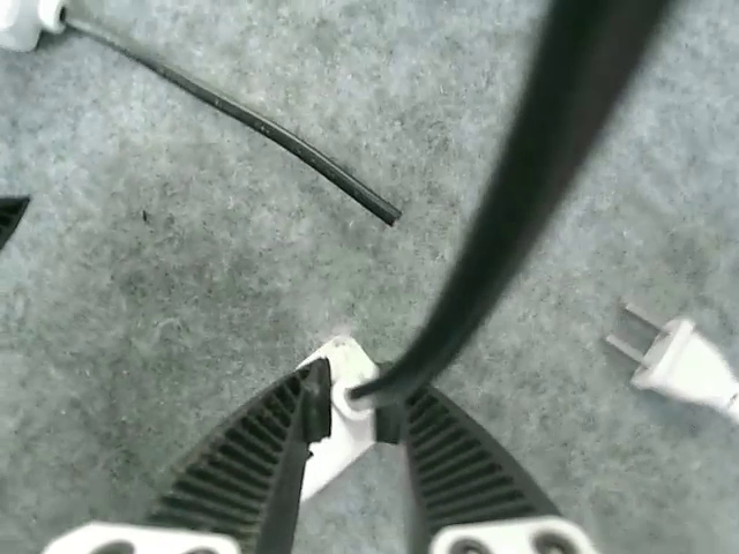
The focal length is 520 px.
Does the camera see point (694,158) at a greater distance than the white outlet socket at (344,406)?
yes
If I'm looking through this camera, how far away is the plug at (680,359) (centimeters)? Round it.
15 centimeters
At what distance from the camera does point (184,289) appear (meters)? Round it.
0.15 meters
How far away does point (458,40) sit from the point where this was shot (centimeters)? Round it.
16 centimeters
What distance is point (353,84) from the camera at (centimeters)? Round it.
16 centimeters
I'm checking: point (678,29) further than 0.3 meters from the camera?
no
